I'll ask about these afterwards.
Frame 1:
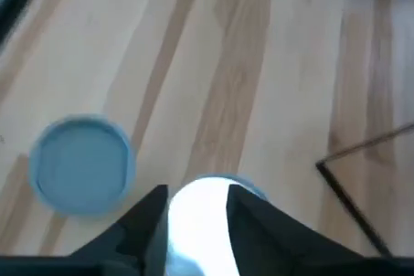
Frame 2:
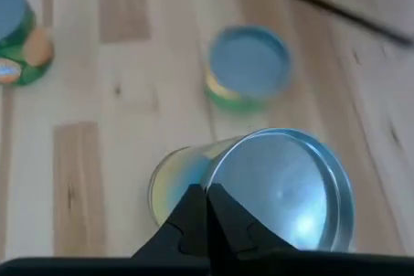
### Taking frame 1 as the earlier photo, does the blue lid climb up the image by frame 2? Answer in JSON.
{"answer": "yes"}

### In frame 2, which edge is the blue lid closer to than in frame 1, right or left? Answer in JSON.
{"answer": "right"}

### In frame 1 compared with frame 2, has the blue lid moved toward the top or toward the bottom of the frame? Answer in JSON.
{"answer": "toward the bottom"}

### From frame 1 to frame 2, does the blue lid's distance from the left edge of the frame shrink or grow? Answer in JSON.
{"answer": "grow"}

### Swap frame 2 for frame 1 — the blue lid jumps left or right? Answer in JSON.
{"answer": "left"}

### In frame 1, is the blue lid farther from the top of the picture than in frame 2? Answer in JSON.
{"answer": "yes"}

